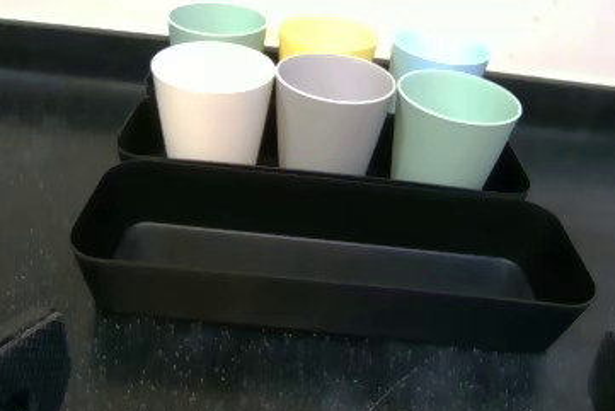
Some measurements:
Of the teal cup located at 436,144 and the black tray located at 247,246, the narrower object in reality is the teal cup.
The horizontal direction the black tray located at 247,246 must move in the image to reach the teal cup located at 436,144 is right.
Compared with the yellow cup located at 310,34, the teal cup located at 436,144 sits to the right in the photo.
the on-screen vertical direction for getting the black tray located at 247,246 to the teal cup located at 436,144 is up
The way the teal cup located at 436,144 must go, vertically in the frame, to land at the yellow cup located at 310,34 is up.
